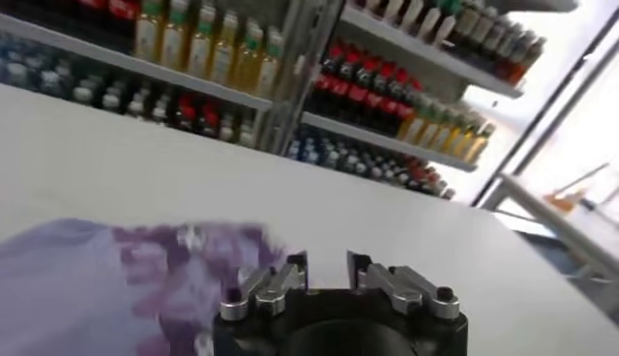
Distance of the blurred shirt at pixel column 106, row 281 from the lens?
a: 11.1 inches
b: 30.2 inches
c: 18.3 inches

a: 11.1 inches

Range to the surface at column 457, row 51?
a: 47.0 inches
b: 203.9 inches
c: 97.9 inches
d: 22.5 inches

a: 47.0 inches

How far is the surface at column 540, row 219 from me, looking through this camera?
a: 31.3 inches
b: 44.5 inches

b: 44.5 inches

Checking: how far is the surface at column 486, row 132 from the surface at column 44, row 193?
a: 91.5 inches
b: 58.4 inches
c: 37.3 inches
d: 23.8 inches

b: 58.4 inches

What's the additional depth of the surface at column 486, row 132 compared with the surface at column 456, row 38?
a: 3.9 inches
b: 5.6 inches
c: 8.1 inches
d: 2.7 inches

c: 8.1 inches

How far into the scene is the surface at column 257, row 128, counting from the camera?
a: 74.3 inches
b: 51.3 inches

b: 51.3 inches

Guess how far the surface at column 32, row 188 is from the lens.
a: 13.0 inches
b: 6.2 inches
c: 27.4 inches

a: 13.0 inches

Is the surface at column 44, row 193 in excess of 8 inches from the lens?
a: No
b: Yes

b: Yes

